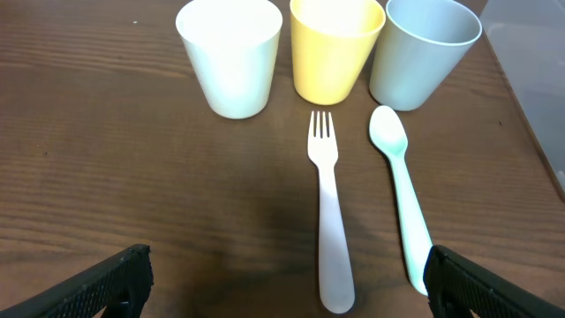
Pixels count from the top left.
the white fork camera distance: 21.0cm
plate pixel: not in this picture
pale spoon in view: true
